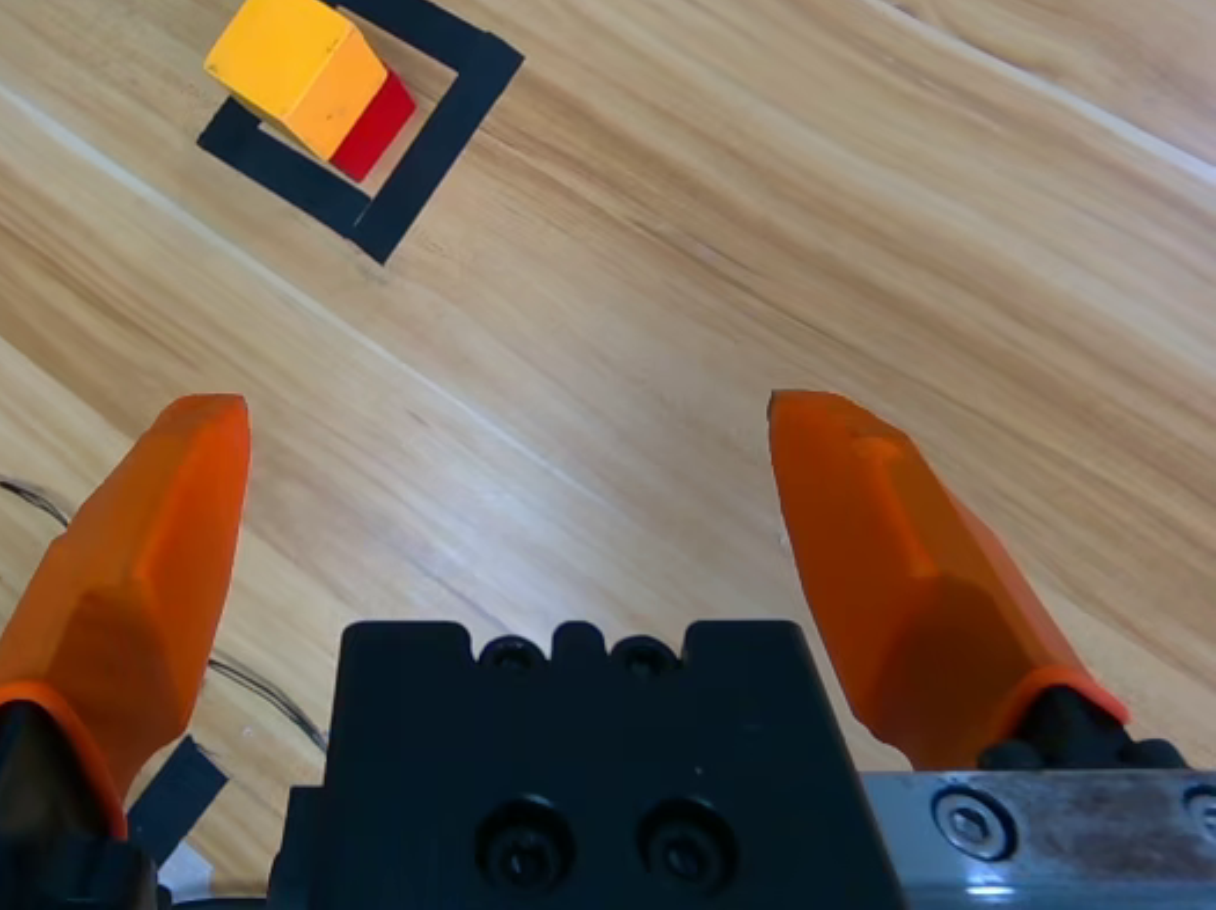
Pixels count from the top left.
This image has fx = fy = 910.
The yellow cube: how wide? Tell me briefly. Around 5.3 centimeters across.
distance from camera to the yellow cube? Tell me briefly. Maybe 30.1 centimeters.
